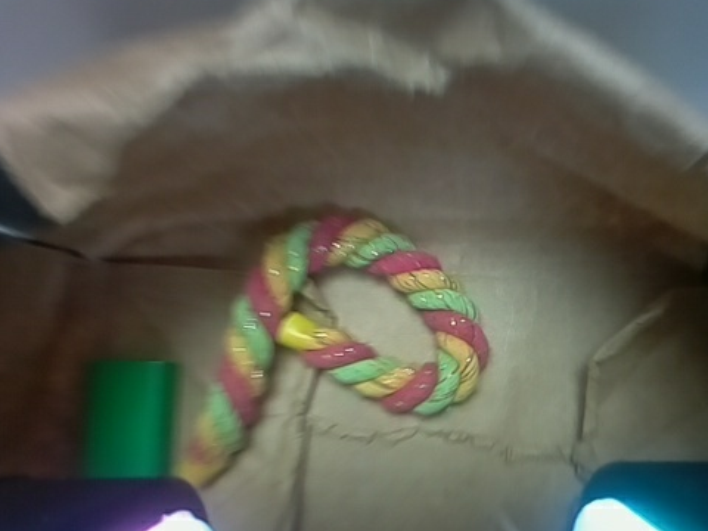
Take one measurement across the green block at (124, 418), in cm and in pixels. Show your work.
Physical span ≈ 3.4 cm
Endpoints: (86, 417), (173, 421)
Span in pixels = √((173 − 86)² + (421 − 417)²) = 87 px
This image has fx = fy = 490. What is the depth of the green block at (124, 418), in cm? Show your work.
Distance = focal length × physical span / span in pixels = 490 × 3.4 / 87 = 19.1 cm
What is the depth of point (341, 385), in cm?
18.1
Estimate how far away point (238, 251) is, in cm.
18.8
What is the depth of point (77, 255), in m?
0.176
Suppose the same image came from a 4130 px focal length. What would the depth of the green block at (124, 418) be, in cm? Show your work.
Distance = focal length × physical span / span in pixels = 4130 × 3.4 / 87 = 161.4 cm
